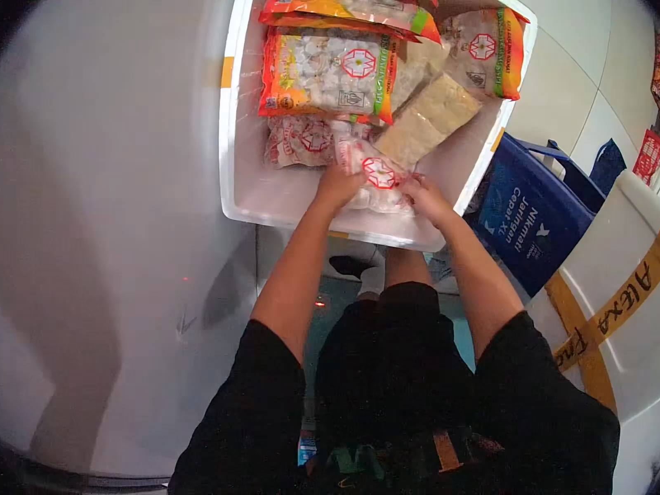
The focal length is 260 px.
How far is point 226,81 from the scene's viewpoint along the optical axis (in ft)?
0.910

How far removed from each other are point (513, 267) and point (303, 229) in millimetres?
583

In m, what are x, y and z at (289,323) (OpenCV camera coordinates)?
(-0.051, 0.096, 0.311)

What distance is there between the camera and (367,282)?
0.876m

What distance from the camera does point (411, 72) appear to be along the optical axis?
340 mm

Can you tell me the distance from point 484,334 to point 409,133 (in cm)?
34.8

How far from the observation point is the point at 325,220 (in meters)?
0.360

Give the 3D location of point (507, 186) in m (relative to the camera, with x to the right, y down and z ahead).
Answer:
(0.467, -0.163, 0.536)

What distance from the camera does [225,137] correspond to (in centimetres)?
33.5

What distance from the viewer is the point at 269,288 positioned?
1.041 ft

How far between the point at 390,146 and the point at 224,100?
0.305 m

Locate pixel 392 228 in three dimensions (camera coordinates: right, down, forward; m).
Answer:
(0.119, -0.036, 0.474)

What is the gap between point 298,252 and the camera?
1.098 feet

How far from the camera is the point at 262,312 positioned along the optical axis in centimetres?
30.7

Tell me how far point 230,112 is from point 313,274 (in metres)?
0.260

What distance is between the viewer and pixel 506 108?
27.0 centimetres
